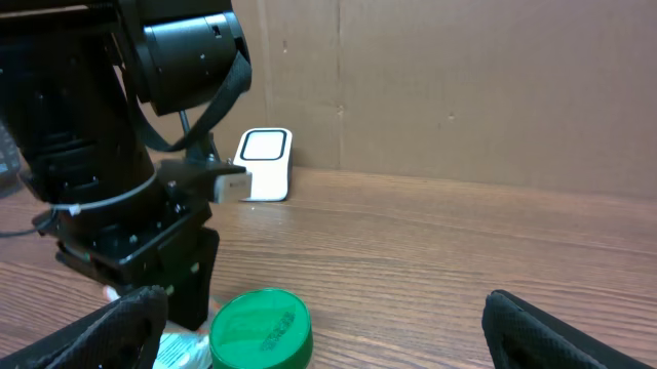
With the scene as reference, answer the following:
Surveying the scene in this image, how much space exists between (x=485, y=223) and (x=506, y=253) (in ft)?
0.224

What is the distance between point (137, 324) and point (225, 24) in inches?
6.22

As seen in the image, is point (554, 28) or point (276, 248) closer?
point (276, 248)

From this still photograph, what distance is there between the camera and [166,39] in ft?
0.550

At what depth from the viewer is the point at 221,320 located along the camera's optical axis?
0.724 ft

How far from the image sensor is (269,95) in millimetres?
642

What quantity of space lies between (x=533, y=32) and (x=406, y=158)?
0.270 m

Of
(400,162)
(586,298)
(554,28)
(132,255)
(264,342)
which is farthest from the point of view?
(400,162)

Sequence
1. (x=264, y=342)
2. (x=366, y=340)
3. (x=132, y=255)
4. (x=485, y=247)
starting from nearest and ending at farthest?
(x=132, y=255) → (x=264, y=342) → (x=366, y=340) → (x=485, y=247)

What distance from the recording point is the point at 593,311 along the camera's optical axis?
0.326m

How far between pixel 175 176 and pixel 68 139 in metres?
0.077

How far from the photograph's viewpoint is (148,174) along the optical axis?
20.2cm

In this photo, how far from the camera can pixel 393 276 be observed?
37.7cm

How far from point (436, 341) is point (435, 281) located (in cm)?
8.2

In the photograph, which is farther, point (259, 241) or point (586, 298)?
point (259, 241)

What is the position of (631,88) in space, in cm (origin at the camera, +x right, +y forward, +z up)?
(44.4, 47.9, 13.7)

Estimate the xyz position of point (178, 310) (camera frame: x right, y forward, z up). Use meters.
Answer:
(-0.102, 0.228, -0.088)

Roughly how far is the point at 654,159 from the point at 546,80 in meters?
0.205

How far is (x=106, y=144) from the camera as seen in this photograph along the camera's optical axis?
17.4cm

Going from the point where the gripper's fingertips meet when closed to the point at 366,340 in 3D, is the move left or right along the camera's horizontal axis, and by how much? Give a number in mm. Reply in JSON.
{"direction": "right", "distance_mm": 38}

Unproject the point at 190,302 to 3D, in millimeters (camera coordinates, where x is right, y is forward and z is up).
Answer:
(-97, 237, -86)

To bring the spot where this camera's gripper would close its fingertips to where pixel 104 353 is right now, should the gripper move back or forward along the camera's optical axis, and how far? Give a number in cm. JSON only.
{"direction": "back", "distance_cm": 2.4}

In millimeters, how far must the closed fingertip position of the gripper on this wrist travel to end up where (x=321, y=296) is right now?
270

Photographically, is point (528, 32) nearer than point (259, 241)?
No

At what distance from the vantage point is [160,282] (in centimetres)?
19.5

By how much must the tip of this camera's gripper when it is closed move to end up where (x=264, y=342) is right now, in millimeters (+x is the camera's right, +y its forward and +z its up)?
(-38, 110, -64)

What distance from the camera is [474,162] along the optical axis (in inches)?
22.97
